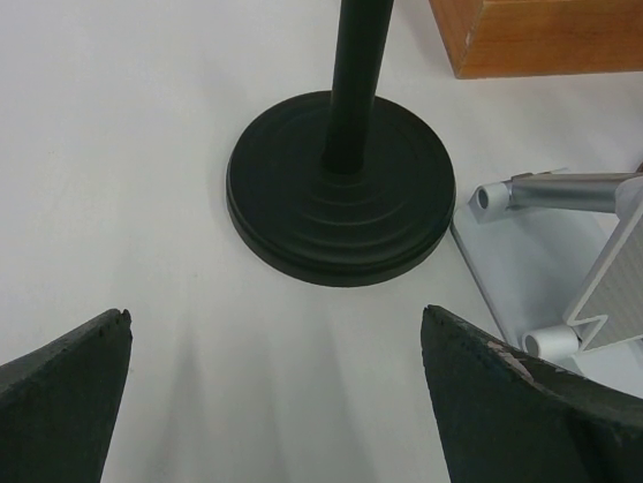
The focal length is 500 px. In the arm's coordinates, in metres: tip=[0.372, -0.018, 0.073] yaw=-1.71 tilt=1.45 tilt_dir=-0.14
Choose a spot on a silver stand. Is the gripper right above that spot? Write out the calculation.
Silver stand: pixel (615, 257)
Going straight down, the gripper lands at: (283, 386)
Offset right in the picture ≈ 0.100 m
Offset up in the picture ≈ 0.012 m
Picture right, in the arm's axes = (cos(yaw), sin(yaw)) = (cos(-1.71), sin(-1.71)) = (-0.139, -0.990)
Picture up, in the arm's axes = (-sin(yaw), cos(yaw)) = (0.990, -0.139)
Move = offset right · picture right + offset up · picture up = 0.100 · (-0.139, -0.990) + 0.012 · (0.990, -0.139) = (-0.002, -0.101) m
Target = tip + move = (0.372, -0.018) + (-0.002, -0.101) = (0.370, -0.119) m
Length of the move = √((-0.002)² + (-0.101)²) = 0.101 m
Lined up (within 0.02 m)? 0.101 ≥ 0.02, so no
